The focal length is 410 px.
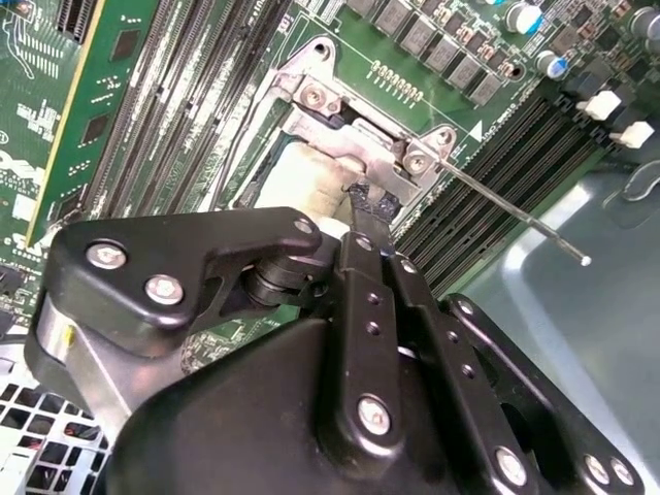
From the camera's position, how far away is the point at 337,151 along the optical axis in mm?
149

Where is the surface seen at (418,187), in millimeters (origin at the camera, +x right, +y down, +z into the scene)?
(35, -23, 161)

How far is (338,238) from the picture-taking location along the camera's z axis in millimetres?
128

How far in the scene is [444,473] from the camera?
0.068 m

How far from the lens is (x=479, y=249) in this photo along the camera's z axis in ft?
0.618

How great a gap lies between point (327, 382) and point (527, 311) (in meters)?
0.131

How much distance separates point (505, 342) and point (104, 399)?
0.312 ft

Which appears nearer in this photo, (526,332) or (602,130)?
(602,130)

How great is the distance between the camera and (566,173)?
16.5cm

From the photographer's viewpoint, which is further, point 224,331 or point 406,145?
point 224,331

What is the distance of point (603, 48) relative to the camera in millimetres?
140

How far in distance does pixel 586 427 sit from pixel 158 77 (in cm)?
15.6

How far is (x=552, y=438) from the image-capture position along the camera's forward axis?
0.086 meters

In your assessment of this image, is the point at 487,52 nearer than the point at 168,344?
No

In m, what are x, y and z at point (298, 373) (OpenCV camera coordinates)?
(-0.005, 0.023, 0.072)

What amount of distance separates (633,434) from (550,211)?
0.092 m

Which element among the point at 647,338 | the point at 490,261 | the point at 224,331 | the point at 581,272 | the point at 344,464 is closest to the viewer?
the point at 344,464

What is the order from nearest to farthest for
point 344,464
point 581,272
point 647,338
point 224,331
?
point 344,464, point 647,338, point 581,272, point 224,331

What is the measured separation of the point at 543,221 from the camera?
0.591 feet

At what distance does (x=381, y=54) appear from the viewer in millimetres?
137

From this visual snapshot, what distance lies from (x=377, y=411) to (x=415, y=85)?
11.8cm

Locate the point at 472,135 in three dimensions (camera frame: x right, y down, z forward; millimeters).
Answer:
(55, -42, 157)

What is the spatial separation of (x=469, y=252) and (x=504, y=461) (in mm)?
133
